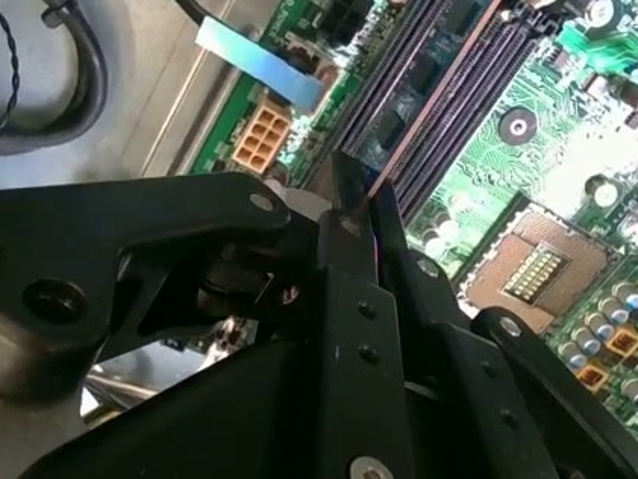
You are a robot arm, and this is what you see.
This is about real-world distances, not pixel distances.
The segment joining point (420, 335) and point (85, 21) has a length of 13.2 cm.
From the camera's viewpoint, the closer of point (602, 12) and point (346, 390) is point (346, 390).
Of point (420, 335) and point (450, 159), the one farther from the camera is point (450, 159).
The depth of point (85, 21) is 16.8 cm.
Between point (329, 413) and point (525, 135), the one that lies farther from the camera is point (525, 135).
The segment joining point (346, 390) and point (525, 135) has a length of 13.2 cm.
